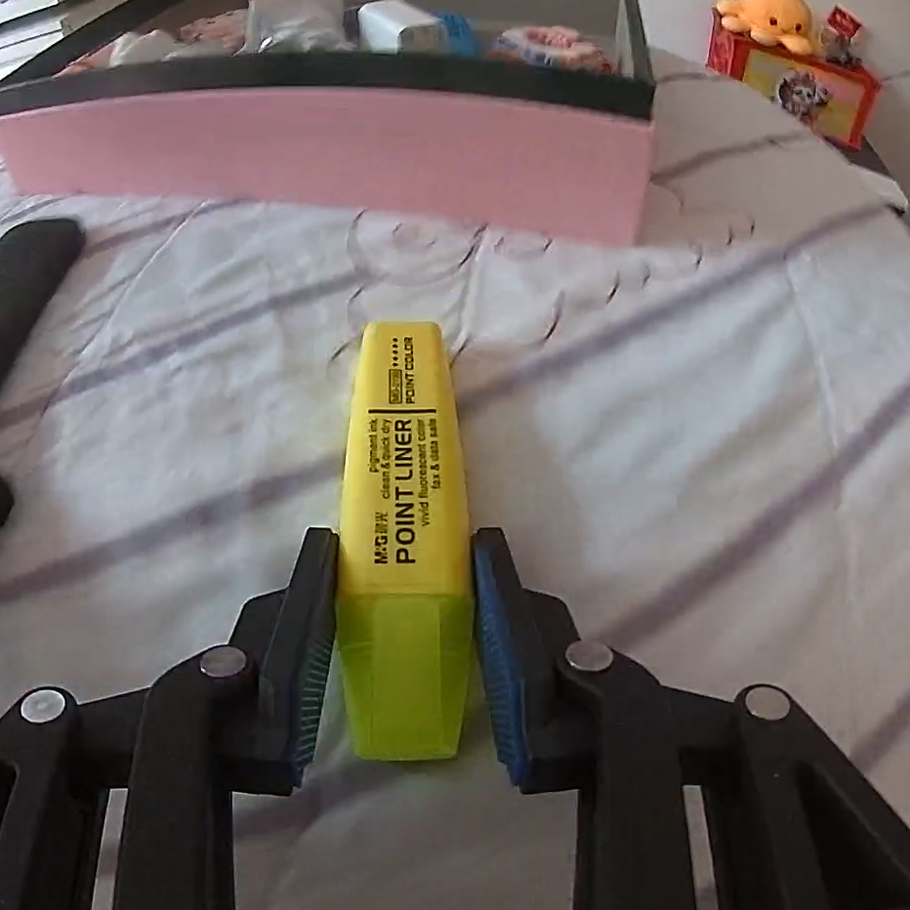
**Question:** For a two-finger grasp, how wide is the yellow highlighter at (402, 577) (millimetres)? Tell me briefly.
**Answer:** Just about 24mm.

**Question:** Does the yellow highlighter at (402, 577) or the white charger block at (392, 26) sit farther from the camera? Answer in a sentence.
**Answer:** The white charger block sits farther back.

